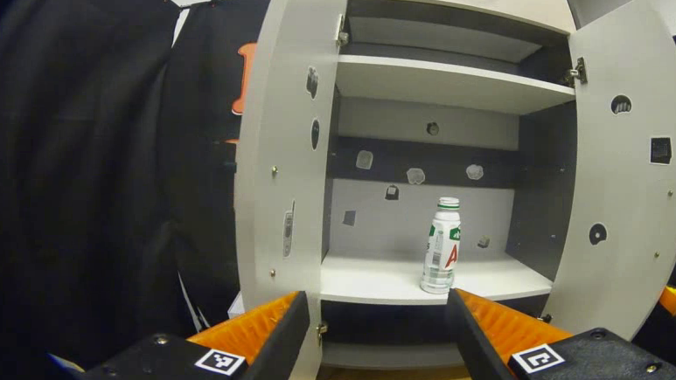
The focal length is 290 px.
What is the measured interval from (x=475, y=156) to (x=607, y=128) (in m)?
0.397

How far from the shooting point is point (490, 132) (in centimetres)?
66.9

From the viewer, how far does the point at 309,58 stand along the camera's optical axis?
28.0 centimetres

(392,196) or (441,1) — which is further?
(392,196)

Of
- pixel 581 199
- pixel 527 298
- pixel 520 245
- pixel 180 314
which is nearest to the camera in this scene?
pixel 581 199

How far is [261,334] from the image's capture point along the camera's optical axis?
109mm

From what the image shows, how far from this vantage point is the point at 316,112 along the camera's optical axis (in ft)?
1.139

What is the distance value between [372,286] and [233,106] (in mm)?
812

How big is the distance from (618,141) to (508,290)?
1.226 ft

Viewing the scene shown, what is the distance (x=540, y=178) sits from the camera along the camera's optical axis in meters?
0.535

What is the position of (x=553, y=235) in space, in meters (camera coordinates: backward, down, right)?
(-0.464, 0.127, 0.452)

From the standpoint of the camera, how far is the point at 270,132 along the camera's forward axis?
0.689ft

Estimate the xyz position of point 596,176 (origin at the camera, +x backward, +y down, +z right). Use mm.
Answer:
(-327, -11, 440)

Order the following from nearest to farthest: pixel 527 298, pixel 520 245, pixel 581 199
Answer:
pixel 581 199
pixel 527 298
pixel 520 245

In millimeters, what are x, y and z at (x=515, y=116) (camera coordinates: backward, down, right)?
(-653, -231, 501)

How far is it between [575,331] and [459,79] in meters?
0.593

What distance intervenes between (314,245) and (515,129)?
0.654 metres

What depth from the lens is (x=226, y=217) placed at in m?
0.959

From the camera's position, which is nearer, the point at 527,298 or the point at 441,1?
the point at 441,1

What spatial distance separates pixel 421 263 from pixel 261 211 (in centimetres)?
53.7

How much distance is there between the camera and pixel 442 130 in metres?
0.684

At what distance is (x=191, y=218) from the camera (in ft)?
3.113

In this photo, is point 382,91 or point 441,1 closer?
point 441,1
